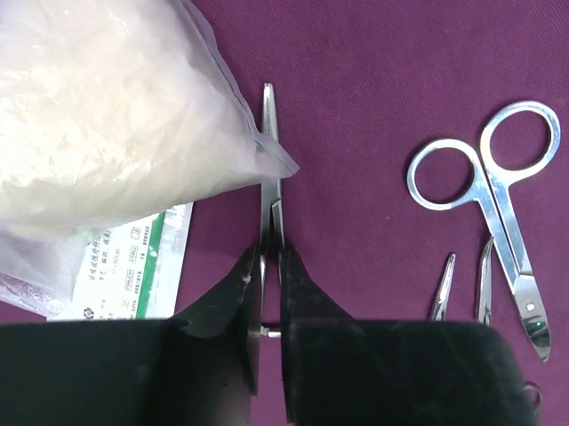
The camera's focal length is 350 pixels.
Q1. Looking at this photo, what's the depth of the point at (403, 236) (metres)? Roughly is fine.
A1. Close to 0.14 metres.

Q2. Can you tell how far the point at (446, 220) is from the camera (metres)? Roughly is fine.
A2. Approximately 0.14 metres.

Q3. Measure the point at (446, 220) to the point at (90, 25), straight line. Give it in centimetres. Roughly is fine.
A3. Close to 13 centimetres.

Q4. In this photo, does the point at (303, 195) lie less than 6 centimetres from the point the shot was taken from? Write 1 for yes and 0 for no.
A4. 0

